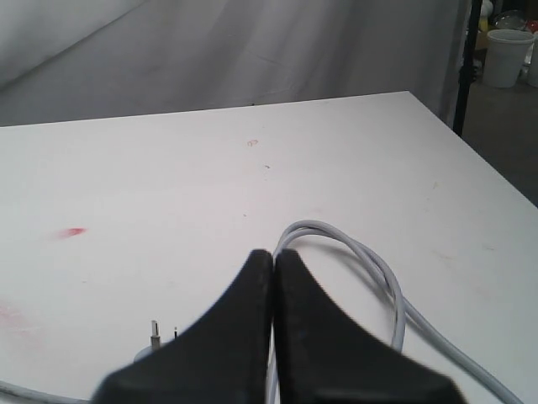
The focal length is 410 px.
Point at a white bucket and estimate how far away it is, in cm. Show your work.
Position in the image: (506, 57)
Endpoints: (504, 87), (511, 30)
Apparent size = √((511 − 504)² + (87 − 30)²) = 57 px
Physical size ≈ 34.8 cm
Distance from the camera = focal length × physical size / apparent size = 410 × 34.8 / 57 = 250.3 cm
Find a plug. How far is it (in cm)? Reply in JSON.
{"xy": [155, 332], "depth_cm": 27.7}
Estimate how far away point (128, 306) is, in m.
0.342
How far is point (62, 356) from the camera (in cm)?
30.6
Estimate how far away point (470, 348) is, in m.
0.299
